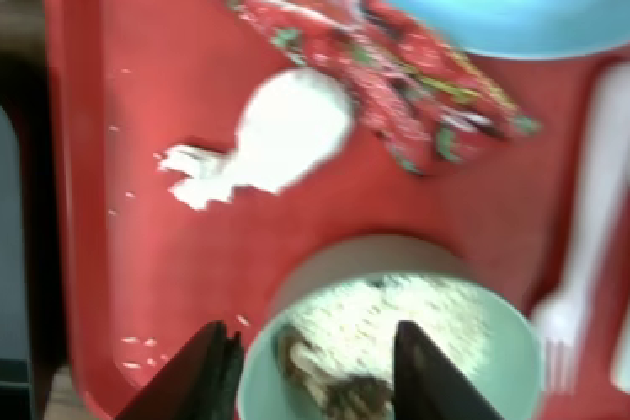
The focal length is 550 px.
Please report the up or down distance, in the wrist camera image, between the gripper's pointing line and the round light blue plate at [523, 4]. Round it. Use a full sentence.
In the gripper frame, the vertical correction needed to align with the round light blue plate is 0.04 m up.

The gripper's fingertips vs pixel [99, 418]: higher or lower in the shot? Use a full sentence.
The gripper's fingertips are higher in the shot.

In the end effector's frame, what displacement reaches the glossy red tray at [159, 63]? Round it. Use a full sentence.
Relative to the jaws and in their own frame, the glossy red tray is 0.06 m left, 0.01 m up and 0.13 m forward.

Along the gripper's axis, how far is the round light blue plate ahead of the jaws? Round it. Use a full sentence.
To be level with the round light blue plate, the gripper must still advance 0.13 m.

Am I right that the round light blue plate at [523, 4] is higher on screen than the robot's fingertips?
Yes.

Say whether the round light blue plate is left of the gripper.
No.

